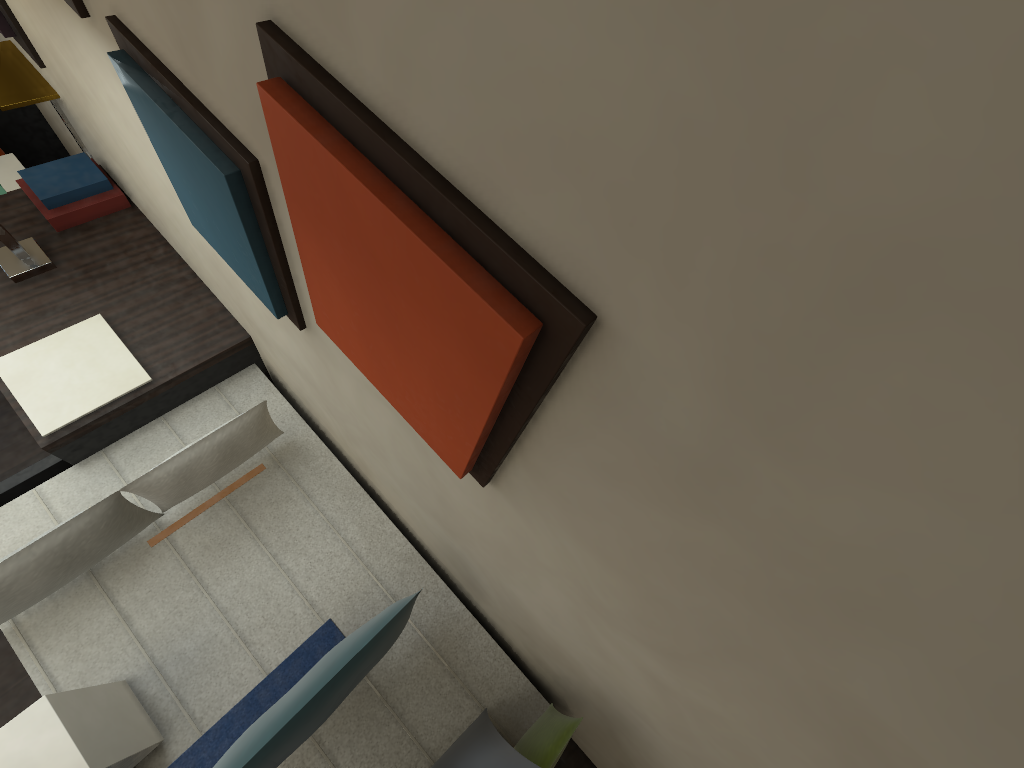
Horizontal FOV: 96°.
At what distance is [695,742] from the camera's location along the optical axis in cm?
101.0

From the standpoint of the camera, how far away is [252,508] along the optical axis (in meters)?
2.025

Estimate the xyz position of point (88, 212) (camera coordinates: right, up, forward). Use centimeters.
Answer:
(-204.9, 83.0, 222.8)

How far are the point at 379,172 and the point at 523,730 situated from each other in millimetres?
2134

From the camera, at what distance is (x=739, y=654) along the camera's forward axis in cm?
65.1

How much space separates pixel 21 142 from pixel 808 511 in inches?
184.52

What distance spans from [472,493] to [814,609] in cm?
75.3

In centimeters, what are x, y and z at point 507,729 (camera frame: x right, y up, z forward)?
(-1.8, -139.6, 186.1)

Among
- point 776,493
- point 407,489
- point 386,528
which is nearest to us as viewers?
point 776,493

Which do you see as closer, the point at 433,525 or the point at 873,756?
the point at 873,756

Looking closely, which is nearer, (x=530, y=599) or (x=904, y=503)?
(x=904, y=503)

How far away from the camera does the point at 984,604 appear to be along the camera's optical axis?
1.139 feet

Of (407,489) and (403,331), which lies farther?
(407,489)

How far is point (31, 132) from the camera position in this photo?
9.945 feet

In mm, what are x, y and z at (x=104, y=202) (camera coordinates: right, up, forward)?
(-1988, 885, 2247)

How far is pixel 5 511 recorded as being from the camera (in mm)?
1824

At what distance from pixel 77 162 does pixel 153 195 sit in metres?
0.844

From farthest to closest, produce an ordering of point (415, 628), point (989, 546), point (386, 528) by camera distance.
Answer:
1. point (386, 528)
2. point (415, 628)
3. point (989, 546)

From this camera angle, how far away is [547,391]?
23.36 inches

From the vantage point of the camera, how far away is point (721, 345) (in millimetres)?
379

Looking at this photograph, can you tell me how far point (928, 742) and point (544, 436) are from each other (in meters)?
0.527

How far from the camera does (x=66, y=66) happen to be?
5.212 ft

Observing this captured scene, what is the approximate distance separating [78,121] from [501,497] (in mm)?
2684
